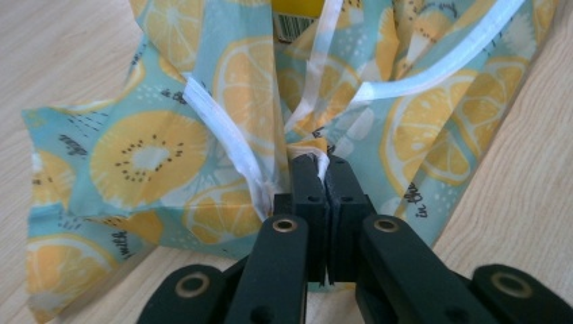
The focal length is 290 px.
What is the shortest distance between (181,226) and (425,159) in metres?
0.10

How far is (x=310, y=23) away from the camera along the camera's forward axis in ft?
0.53

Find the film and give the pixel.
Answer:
[307,150]

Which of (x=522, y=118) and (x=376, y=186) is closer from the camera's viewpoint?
(x=376, y=186)

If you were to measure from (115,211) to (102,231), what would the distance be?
14mm

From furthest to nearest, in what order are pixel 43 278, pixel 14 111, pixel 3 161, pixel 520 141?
pixel 14 111, pixel 3 161, pixel 520 141, pixel 43 278

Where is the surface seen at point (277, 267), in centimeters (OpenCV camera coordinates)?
(-0.2, 2.1, 5.8)

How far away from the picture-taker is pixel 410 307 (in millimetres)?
50

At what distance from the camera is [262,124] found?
0.328 feet

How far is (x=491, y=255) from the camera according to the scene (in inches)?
4.38

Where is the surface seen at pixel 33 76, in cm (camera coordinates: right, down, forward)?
(-19.7, -6.7, 22.6)

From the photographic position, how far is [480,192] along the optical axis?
12.3 cm

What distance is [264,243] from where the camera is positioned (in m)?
0.07

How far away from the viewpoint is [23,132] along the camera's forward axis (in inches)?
7.73

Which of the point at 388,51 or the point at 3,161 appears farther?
the point at 3,161

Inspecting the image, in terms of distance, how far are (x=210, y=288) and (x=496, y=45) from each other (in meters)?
0.16

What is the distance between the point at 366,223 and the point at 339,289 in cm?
5.2

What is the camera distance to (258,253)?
0.204ft
